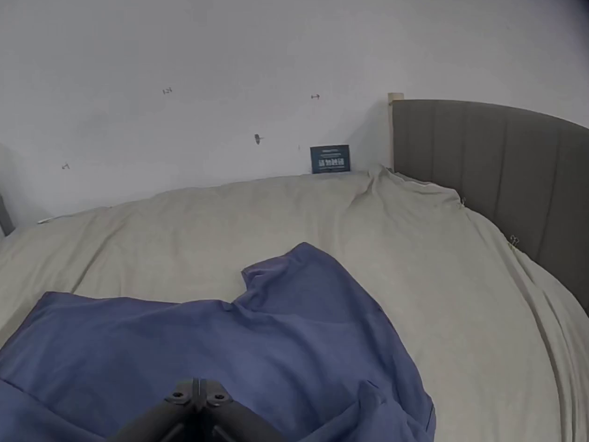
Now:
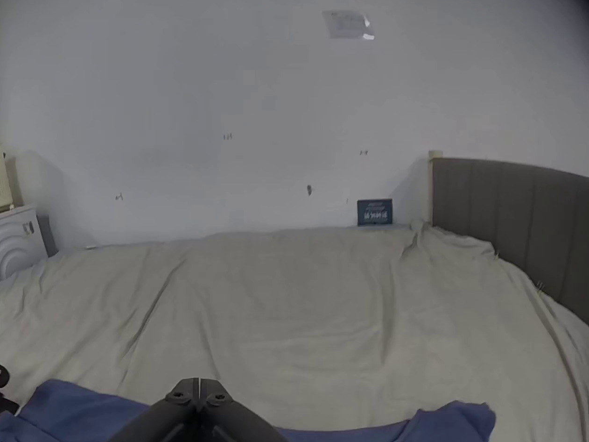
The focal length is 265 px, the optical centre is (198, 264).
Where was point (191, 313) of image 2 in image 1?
[115, 281]
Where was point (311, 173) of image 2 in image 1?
[258, 121]
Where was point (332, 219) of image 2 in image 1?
[283, 168]
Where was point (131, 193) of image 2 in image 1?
[76, 161]
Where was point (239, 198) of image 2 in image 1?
[184, 154]
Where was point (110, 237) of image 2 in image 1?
[62, 208]
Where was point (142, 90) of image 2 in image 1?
[78, 55]
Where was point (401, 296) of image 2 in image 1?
[342, 249]
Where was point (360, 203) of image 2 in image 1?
[313, 150]
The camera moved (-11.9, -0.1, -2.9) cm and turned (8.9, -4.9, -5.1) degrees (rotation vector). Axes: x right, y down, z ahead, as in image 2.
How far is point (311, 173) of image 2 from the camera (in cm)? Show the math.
Same point in image 1: (258, 121)
Lens distortion: too large to triangulate
Depth ≈ 105.6 cm
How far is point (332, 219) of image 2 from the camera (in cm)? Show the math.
Same point in image 1: (283, 168)
Lens distortion: too large to triangulate
Depth ≈ 109.3 cm
